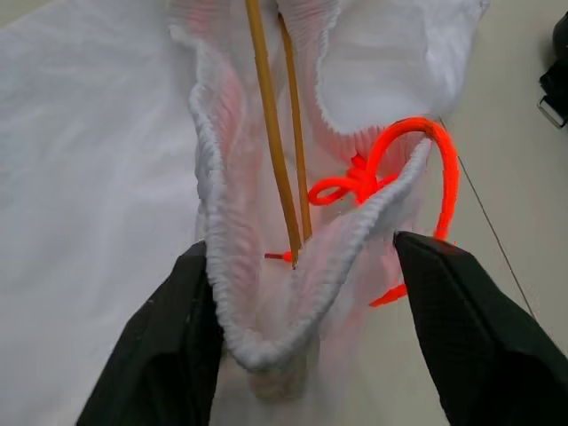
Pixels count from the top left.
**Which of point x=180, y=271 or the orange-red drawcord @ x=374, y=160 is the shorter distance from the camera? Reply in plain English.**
Point x=180, y=271 is closer.

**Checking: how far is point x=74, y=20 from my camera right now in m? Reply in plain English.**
Around 0.209 m.

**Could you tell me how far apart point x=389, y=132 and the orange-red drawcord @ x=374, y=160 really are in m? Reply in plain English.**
Looks like 0.009 m.

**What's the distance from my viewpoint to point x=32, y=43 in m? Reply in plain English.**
Looks like 0.201 m.

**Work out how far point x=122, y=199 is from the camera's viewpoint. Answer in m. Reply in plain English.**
Estimated at 0.192 m.

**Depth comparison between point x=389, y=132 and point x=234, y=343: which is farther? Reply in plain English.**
The farther one is point x=389, y=132.

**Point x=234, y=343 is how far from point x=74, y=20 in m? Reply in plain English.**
Roughly 0.231 m in a straight line.

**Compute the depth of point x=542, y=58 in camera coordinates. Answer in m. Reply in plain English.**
That's 0.377 m.

